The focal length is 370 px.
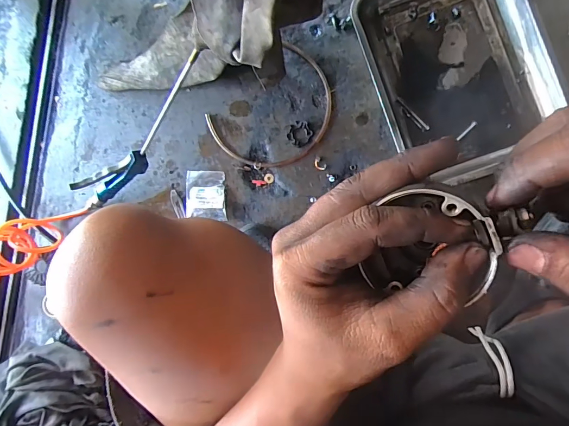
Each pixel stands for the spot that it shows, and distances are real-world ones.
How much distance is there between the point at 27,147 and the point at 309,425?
78.0 cm

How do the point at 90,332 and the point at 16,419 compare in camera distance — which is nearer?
the point at 90,332

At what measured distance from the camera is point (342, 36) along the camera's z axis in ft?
2.092

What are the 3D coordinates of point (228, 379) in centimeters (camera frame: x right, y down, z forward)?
(-4.0, 12.0, 26.8)

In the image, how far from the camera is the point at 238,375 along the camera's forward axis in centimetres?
27.2

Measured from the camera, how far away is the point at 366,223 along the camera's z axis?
6.34 inches

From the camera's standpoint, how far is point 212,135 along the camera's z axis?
0.671m

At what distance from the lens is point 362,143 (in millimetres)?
621

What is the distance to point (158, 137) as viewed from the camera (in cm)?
69.0

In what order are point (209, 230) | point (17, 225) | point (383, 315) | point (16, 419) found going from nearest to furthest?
point (383, 315) < point (209, 230) < point (16, 419) < point (17, 225)

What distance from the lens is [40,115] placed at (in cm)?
73.0

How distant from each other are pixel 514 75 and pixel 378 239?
58.4 cm

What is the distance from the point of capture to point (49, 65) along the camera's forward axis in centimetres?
73.9

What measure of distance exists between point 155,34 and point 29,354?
60.9 cm

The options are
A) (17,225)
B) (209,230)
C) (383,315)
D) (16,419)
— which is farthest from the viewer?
(17,225)

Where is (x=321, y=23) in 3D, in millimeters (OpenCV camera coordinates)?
(64, -331, 648)

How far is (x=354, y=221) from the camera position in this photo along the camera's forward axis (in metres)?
0.164

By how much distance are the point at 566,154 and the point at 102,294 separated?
0.250 meters

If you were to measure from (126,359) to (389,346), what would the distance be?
0.590 ft

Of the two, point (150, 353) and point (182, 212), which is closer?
point (150, 353)

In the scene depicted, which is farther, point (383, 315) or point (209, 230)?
point (209, 230)

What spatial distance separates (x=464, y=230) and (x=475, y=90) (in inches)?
21.45

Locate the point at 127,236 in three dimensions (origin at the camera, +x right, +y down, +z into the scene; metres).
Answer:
(-0.105, 0.015, 0.249)
